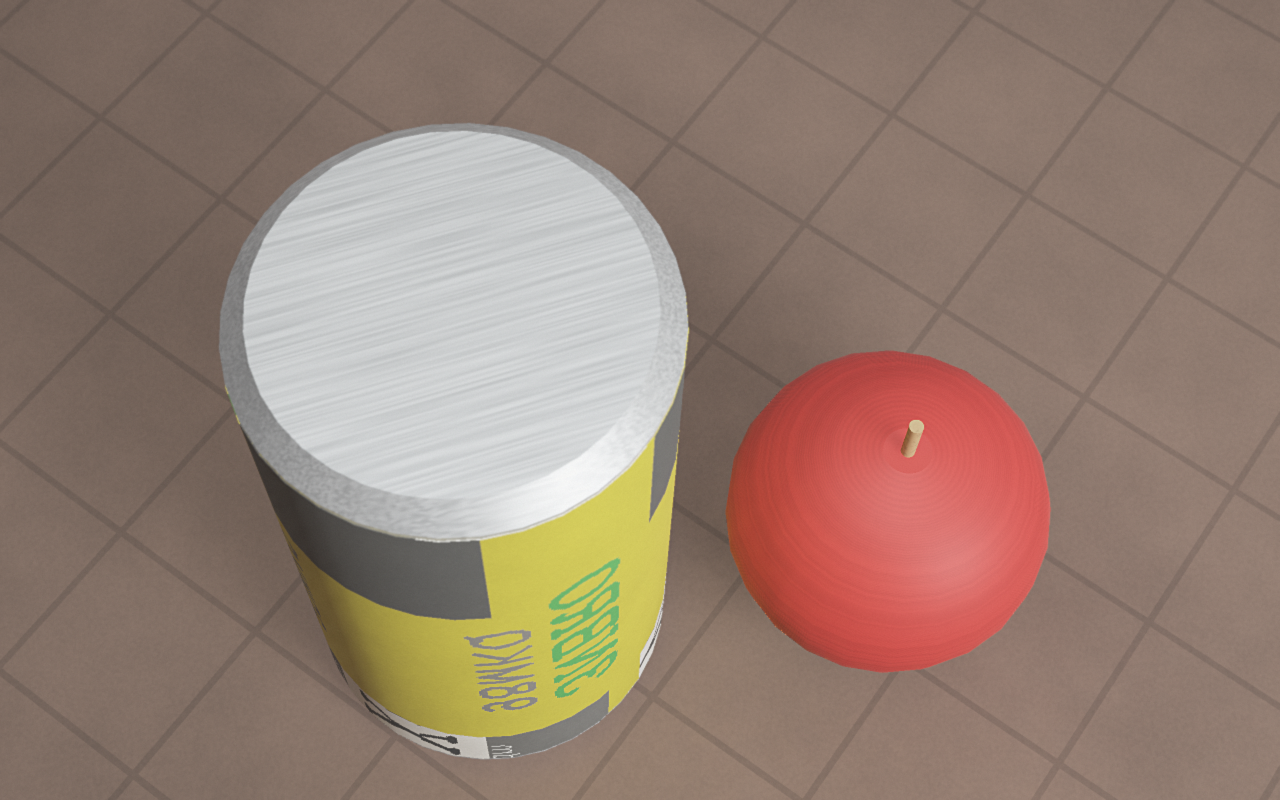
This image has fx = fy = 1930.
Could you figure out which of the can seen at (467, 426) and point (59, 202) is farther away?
point (59, 202)
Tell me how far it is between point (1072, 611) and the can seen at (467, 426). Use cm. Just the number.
17
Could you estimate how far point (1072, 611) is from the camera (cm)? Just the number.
38
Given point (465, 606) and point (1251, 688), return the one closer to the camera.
point (465, 606)
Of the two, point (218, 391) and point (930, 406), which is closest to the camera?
point (930, 406)
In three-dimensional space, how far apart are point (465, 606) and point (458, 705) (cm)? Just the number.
5
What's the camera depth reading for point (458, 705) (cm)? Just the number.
33
